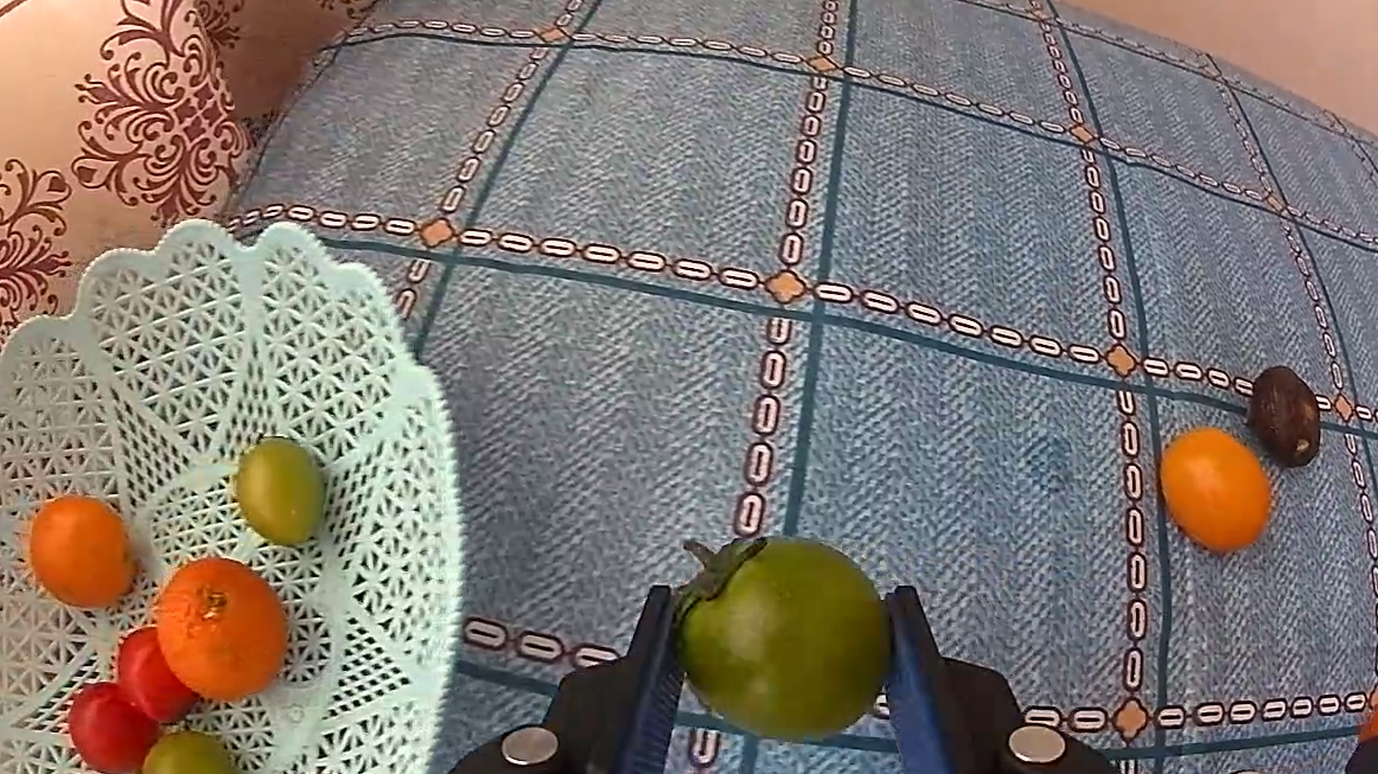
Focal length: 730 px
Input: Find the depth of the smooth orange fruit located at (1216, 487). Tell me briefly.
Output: Somewhere near 20.3 centimeters.
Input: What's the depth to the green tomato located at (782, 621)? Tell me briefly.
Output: Looks like 10.3 centimeters.
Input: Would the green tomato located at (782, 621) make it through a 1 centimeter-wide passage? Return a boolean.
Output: False
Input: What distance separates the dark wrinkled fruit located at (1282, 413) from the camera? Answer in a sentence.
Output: The dark wrinkled fruit located at (1282, 413) sits about 22.3 centimeters away.
